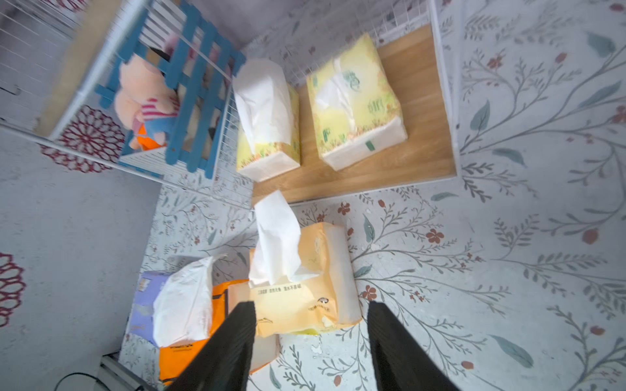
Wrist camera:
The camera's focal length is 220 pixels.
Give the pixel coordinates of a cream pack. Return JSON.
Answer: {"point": [321, 271]}
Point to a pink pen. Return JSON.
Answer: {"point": null}
